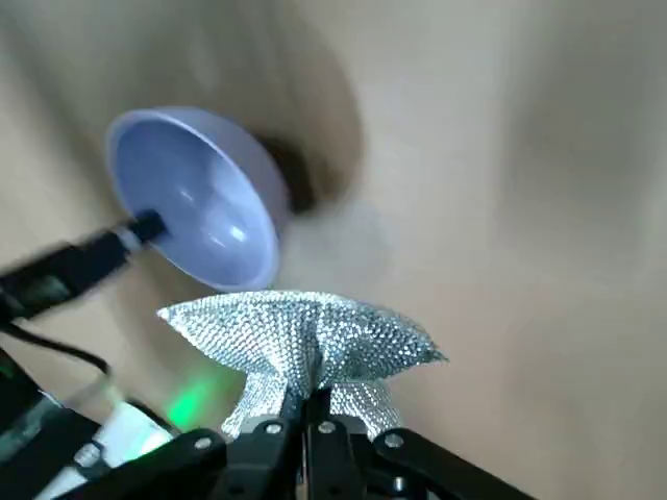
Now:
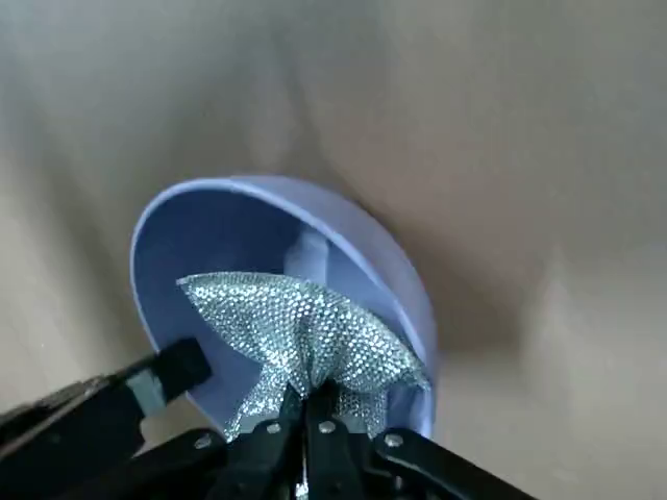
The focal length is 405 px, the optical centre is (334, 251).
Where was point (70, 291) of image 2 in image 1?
[67, 186]
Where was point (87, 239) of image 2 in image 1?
[77, 145]
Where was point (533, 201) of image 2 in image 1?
[336, 119]
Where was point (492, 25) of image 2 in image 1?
[303, 22]
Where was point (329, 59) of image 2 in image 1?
[225, 31]
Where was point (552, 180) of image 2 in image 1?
[343, 108]
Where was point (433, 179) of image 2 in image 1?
[288, 106]
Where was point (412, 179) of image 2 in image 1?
[278, 106]
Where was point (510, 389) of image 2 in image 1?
[343, 228]
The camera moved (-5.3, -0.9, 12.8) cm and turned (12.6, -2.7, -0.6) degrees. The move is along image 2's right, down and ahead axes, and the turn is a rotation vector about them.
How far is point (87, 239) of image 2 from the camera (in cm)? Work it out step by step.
Same point in image 1: (77, 145)
Lens distortion: small
Without the rotation = (77, 145) rotated by (-12.6, 2.7, 0.6) degrees = (111, 236)
Parallax in x = 111 - 87 = 24 px
Pixels from centre = 111 - 334 = -223 px
Depth = (focal length * move right - pixels from centre * move ahead) / parallax = (405 * (-5.3) - (-223) * 12.8) / 24 = (-2146.5 - (-2854.4)) / 24 = 707.9 / 24 = 29.5 cm
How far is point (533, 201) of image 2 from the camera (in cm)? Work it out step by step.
Same point in image 1: (336, 119)
Lens distortion: small
Without the rotation = (336, 119) rotated by (-12.6, 2.7, 0.6) degrees = (356, 212)
Parallax in x = 356 - 533 = -177 px
Pixels from centre = 356 - 334 = 22 px
Depth = (focal length * move right - pixels from centre * move ahead) / parallax = (405 * (-5.3) - 22 * 12.8) / (-177) = (-2146.5 - 281.6) / (-177) = -2428.1 / (-177) = 13.7 cm
